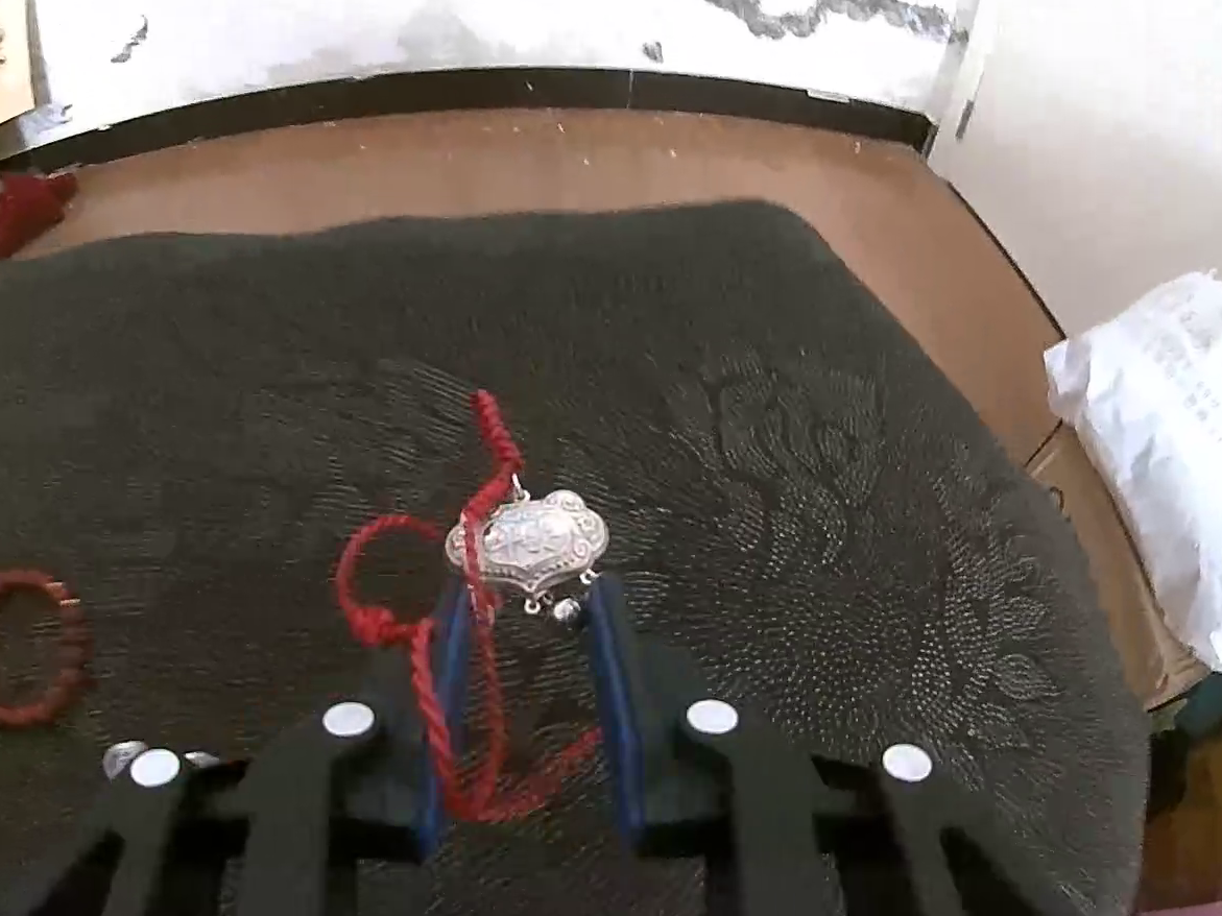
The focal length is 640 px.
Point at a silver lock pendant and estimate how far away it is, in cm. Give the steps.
Pixel: (529, 535)
Opposite edges: (498, 591), (562, 489)
Span in the image = sqrt((562 - 498)^2 + (591 - 489)^2) = 120 px
Real span ≈ 2.5 cm
Depth = focal length * real span / span in the image = 640 * 2.5 / 120 = 13.3 cm
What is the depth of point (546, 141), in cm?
122.7
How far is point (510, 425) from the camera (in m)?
0.231
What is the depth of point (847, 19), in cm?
110.1
